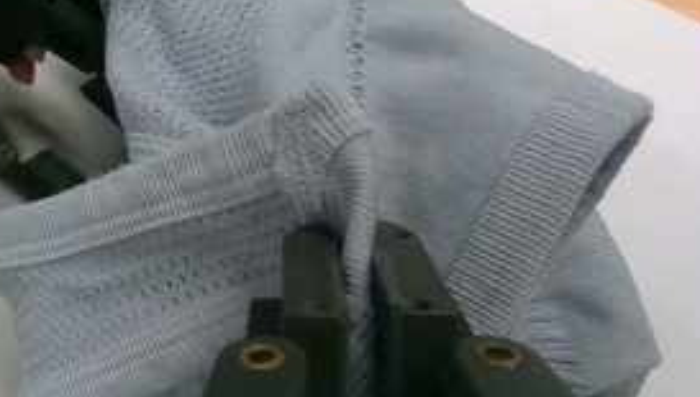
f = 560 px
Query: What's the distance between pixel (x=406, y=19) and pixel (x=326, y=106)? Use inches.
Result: around 3.5 in
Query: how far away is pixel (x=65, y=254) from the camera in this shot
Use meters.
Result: around 0.100 m
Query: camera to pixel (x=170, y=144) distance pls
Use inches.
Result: around 5.0 in
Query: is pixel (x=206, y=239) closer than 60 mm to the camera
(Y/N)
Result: N
